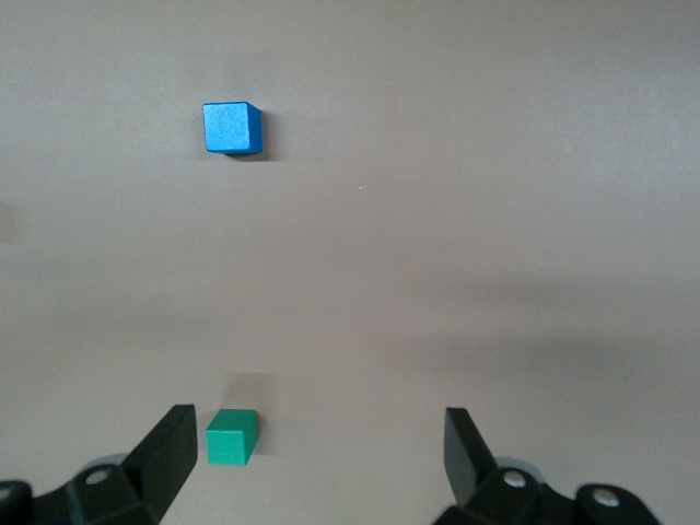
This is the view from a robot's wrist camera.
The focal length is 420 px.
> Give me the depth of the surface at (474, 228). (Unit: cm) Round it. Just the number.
50
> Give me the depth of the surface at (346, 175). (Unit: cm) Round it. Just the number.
49
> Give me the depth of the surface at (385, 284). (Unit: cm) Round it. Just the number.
52
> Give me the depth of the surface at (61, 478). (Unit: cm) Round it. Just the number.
60
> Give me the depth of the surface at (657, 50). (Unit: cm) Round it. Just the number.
45
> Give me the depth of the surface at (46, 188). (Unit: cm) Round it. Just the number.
52
